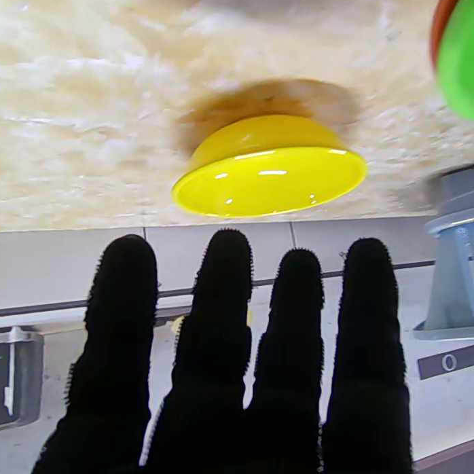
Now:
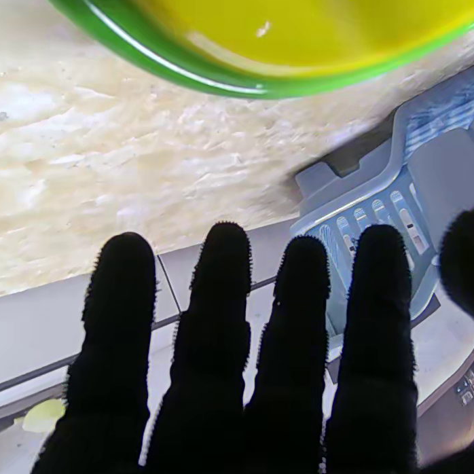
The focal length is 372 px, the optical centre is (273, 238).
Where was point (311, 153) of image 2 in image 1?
[466, 160]
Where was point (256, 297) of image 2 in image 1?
hidden
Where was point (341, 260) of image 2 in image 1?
[472, 265]
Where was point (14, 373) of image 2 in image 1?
[177, 286]
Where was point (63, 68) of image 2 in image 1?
[329, 73]
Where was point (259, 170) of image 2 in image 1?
[413, 166]
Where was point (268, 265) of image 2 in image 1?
hidden
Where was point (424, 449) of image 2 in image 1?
out of view
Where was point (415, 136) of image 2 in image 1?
out of view
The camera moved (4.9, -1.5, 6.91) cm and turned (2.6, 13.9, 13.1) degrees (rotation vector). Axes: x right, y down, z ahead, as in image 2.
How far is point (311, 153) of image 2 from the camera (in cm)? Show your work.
Match in image 1: (466, 160)
Lens distortion: small
Corrected for the turn = (466, 160) rotated by (-2.6, -13.9, -13.1) degrees = (344, 155)
Disparity in x = 344 - 311 = 33 px
Pixels from centre = 344 - 273 = 71 px
Depth = (focal length × move right - pixels from centre × move ahead) / disparity = (372 × 4.9 - 71 × 6.91) / 33 = (1822.8 - 490.61) / 33 = 1332.19 / 33 = 40.4 cm
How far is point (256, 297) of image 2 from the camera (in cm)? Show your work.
Match in image 1: hidden, so can't triangulate
Depth ≈ 60.4 cm
